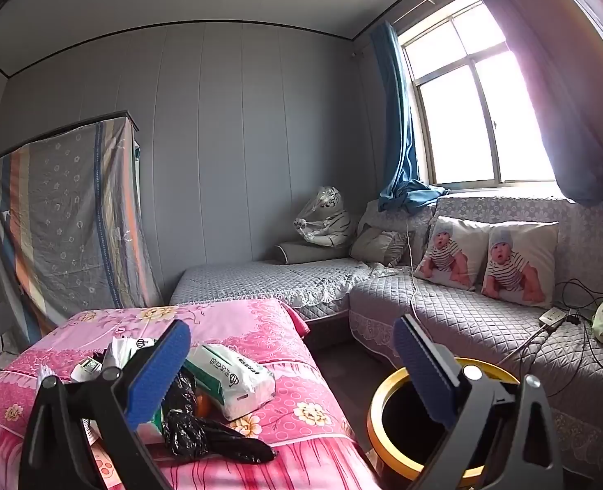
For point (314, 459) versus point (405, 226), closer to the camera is point (314, 459).
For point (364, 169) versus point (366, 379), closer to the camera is point (366, 379).
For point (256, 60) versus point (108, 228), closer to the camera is point (108, 228).
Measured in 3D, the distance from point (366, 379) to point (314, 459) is 104 centimeters.
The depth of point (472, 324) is 68 centimeters.
